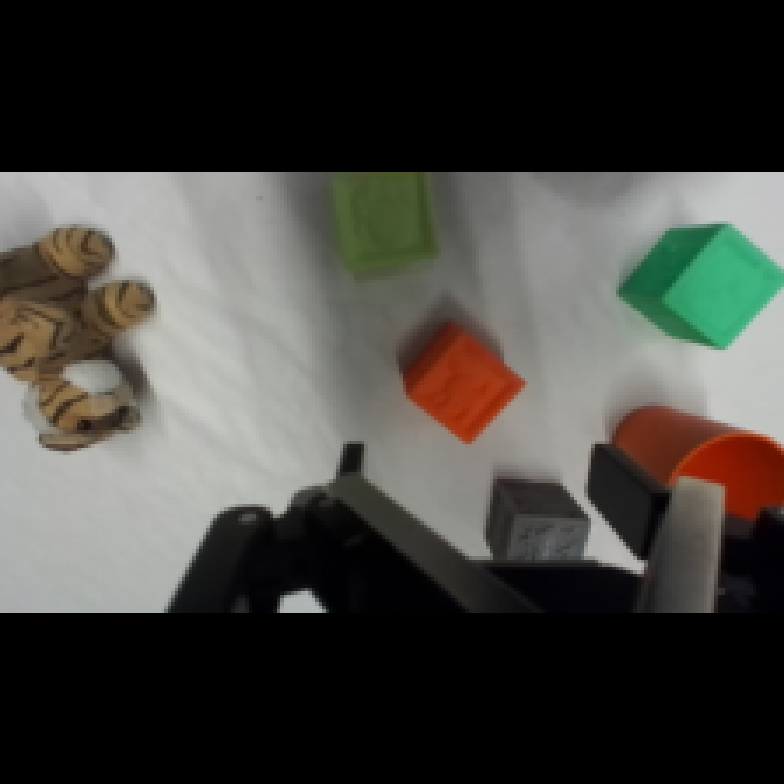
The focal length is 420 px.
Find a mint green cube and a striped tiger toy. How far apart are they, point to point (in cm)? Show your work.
Mint green cube: at (701, 285), depth ≈ 25.2 cm
Striped tiger toy: at (71, 334), depth ≈ 23.4 cm
Gap in the image plane ≈ 36.2 cm
Depth gap = 25.2 - 23.4 = 1.8 cm
Total distance = √(gap in the image plane² + depth gap²) = √(36.2² + 1.8²) = 36.2 cm
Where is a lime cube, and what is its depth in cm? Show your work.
Pixel: (386, 222)
Edge pixels: (338, 226), (432, 214)
Span in the image = √((432 - 338)² + (226 - 214)²) = 95 px
Actual span ≈ 5.3 cm
Depth = focal length × actual span / span in the image = 420 × 5.3 / 95 = 23.4 cm
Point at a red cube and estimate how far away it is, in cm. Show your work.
Pixel: (463, 379)
Edge pixels: (432, 418), (488, 351)
Span in the image = √((488 - 432)² + (418 - 351)²) = 87 px
Actual span ≈ 5.5 cm
Depth = focal length × actual span / span in the image = 420 × 5.5 / 87 = 26.6 cm
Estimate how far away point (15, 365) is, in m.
0.25
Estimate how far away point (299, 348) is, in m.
0.31
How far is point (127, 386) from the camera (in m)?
0.28
